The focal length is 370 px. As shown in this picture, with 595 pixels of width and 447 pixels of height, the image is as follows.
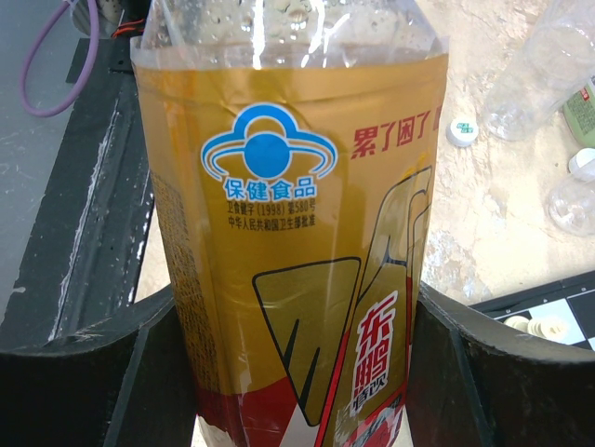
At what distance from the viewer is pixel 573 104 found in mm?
381

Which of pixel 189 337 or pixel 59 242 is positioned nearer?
pixel 189 337

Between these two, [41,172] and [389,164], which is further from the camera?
[41,172]

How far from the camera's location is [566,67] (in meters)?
0.29

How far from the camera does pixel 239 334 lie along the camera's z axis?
73 millimetres

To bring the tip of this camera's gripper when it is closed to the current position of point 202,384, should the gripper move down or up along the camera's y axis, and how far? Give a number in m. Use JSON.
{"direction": "down", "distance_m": 0.021}

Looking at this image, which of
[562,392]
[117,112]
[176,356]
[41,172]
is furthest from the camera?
[117,112]

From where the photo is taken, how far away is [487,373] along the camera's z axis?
0.07 meters

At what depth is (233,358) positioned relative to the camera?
7.6 centimetres

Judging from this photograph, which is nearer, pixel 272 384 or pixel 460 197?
pixel 272 384

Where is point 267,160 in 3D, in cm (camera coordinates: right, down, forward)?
(-0.6, -1.0, 5.6)

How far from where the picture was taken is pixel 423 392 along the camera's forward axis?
0.10 meters

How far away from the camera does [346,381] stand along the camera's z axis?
3.28 inches

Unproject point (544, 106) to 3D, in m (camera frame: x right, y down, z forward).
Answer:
(0.223, -0.114, 0.337)

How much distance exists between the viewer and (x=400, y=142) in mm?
65

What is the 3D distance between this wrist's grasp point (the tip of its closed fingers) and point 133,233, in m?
0.27

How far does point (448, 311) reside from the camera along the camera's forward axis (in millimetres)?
94

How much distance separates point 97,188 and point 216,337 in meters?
0.36

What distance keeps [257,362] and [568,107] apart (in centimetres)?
45.5

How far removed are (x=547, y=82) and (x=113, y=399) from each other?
0.38 metres

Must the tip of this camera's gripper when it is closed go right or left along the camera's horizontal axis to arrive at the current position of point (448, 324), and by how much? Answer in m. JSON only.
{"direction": "right", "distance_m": 0.035}

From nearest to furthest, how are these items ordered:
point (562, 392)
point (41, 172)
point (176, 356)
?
point (562, 392)
point (176, 356)
point (41, 172)

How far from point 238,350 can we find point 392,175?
46 mm

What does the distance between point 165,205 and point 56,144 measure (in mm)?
405

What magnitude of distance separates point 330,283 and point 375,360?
32 mm

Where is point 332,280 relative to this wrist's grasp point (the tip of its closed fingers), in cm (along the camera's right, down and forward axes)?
(0.7, -0.8, -8.1)

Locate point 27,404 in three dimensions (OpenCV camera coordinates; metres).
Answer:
(-0.039, 0.025, 0.051)
